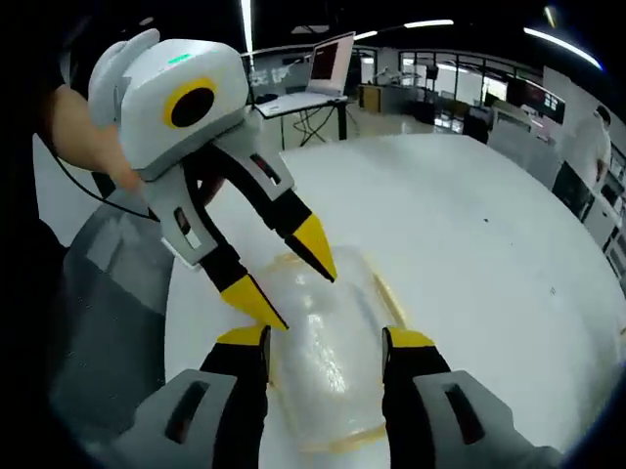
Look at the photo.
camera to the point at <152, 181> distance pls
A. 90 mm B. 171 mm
A
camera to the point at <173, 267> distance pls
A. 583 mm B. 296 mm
B
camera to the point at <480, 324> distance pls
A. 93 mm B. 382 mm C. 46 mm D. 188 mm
D
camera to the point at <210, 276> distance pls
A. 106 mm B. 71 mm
A
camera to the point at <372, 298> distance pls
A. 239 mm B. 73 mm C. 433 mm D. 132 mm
A
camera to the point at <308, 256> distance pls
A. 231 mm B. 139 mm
B
